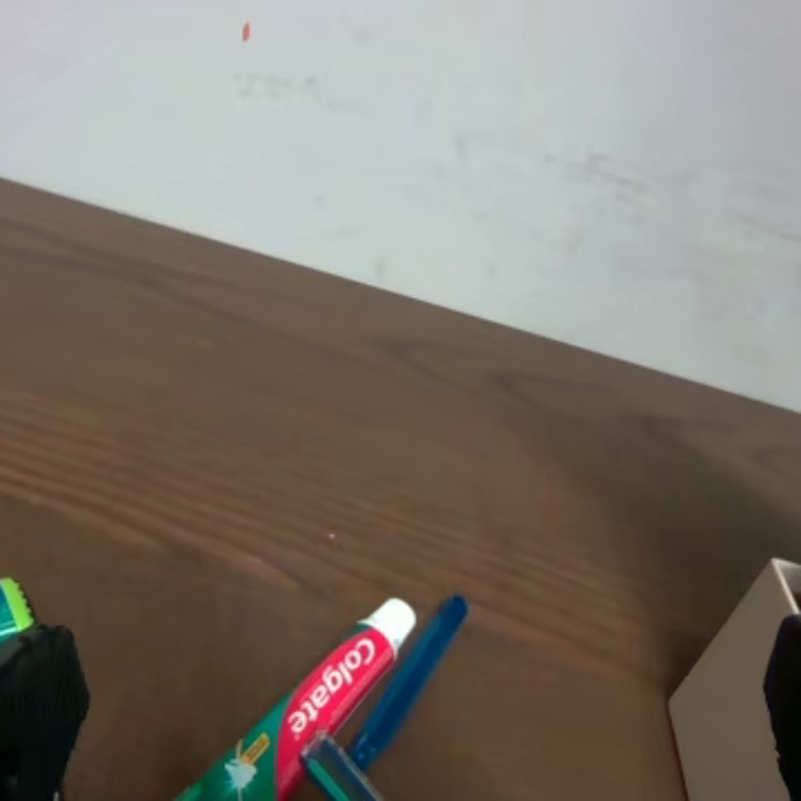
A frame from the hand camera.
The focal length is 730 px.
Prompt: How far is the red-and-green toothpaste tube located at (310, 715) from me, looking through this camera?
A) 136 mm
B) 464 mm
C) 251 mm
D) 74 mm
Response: C) 251 mm

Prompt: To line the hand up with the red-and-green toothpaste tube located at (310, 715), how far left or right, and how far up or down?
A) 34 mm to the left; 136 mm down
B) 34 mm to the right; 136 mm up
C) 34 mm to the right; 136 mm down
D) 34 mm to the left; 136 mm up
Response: A) 34 mm to the left; 136 mm down

